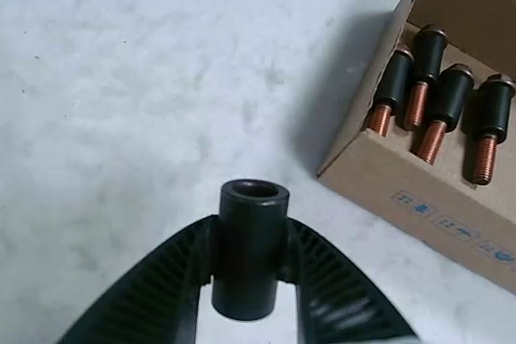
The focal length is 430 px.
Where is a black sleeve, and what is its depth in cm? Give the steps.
Pixel: (249, 248)
Edges: (218, 247), (286, 254)
Size in pixels = √((286 - 218)² + (254 - 247)²) = 68 px
True size ≈ 2.0 cm
Depth = focal length × true size / size in pixels = 430 × 2.0 / 68 = 12.6 cm
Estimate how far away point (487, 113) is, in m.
0.244
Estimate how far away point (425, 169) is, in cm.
17.5
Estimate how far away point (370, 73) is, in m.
0.245
